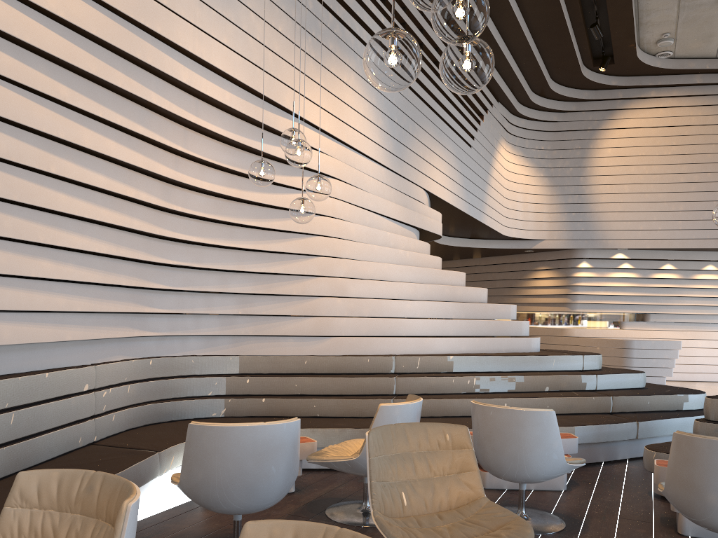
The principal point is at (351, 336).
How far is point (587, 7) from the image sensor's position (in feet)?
31.1

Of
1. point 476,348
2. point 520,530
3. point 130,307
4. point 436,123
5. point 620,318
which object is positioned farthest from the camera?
point 620,318

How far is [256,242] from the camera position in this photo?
512cm

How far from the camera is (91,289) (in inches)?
153

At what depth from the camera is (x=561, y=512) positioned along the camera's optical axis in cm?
411

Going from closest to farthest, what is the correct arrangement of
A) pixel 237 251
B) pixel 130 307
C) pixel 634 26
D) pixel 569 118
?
pixel 130 307
pixel 237 251
pixel 634 26
pixel 569 118

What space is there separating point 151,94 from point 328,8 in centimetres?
247

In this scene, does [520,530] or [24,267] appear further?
[24,267]

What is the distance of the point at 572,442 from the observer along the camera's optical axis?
4753 mm

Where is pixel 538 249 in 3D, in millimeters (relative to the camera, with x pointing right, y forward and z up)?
(3805, 12625, 1774)

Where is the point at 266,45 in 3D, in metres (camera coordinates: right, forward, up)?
(-0.63, 4.55, 2.14)

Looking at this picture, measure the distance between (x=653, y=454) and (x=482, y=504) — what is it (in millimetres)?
2244

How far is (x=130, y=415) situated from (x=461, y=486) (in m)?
2.77

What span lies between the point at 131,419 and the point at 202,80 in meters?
2.47

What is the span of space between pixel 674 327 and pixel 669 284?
1065 mm

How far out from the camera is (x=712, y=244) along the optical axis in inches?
465

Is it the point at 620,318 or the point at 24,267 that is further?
the point at 620,318

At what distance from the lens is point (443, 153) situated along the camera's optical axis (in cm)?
840

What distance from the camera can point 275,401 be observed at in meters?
5.34

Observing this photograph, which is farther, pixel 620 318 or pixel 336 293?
pixel 620 318

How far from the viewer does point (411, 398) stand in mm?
4093

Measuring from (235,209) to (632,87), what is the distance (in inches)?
400

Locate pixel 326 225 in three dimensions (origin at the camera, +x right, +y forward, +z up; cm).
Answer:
(-23, 554, 99)
